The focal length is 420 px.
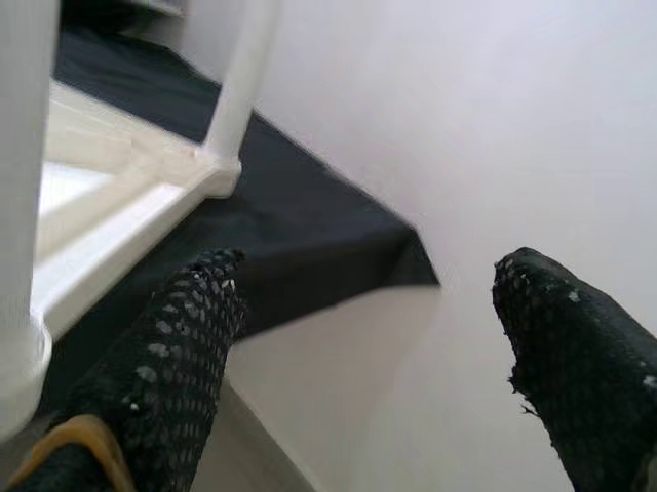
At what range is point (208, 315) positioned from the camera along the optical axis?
77mm

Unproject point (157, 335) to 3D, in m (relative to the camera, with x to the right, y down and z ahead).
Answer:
(-0.027, 0.015, 0.065)

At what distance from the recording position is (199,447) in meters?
0.071

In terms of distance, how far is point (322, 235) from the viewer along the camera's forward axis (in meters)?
0.530

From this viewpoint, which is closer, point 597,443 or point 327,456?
point 597,443

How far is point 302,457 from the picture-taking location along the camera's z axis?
97.0 cm

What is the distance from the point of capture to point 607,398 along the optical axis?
0.203ft

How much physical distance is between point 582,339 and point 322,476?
0.993m

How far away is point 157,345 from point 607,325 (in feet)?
0.233

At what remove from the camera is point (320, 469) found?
924 millimetres

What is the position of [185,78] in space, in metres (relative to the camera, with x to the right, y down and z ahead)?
(-0.295, -0.337, 0.856)

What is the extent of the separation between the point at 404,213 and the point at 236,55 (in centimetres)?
42.5

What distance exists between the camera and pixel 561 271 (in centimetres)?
8.2

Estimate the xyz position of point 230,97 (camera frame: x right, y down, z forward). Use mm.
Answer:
(-103, -151, 437)

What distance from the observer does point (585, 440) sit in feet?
0.216

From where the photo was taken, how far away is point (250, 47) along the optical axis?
411mm

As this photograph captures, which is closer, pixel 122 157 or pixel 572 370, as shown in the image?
pixel 572 370

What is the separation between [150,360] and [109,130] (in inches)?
18.79

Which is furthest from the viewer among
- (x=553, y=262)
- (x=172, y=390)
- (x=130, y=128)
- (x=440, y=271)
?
(x=440, y=271)

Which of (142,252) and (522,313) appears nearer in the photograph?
(522,313)

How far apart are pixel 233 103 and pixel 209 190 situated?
98mm

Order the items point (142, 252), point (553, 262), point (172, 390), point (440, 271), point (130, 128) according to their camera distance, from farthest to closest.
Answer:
point (440, 271)
point (130, 128)
point (142, 252)
point (553, 262)
point (172, 390)

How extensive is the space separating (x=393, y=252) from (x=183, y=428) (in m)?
0.586
